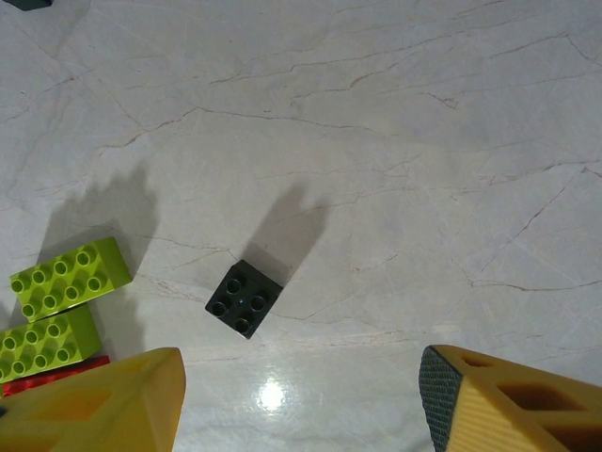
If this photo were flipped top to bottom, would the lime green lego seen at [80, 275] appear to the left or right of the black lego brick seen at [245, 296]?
Left.

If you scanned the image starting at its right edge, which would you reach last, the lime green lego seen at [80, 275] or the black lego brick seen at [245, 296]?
The lime green lego.

